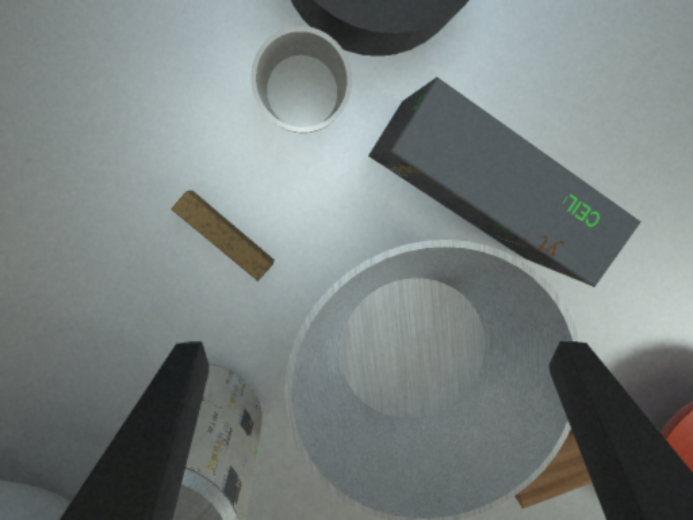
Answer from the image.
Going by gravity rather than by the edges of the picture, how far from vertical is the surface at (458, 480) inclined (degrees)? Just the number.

24

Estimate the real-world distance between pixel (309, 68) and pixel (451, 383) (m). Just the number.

0.209

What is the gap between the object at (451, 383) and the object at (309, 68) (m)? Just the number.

0.069

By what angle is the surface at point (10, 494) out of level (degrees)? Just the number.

66

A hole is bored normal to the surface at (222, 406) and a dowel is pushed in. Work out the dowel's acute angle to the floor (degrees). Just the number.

0

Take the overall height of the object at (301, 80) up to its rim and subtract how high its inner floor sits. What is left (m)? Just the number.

0.038

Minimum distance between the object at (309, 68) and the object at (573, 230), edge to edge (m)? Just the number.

0.026

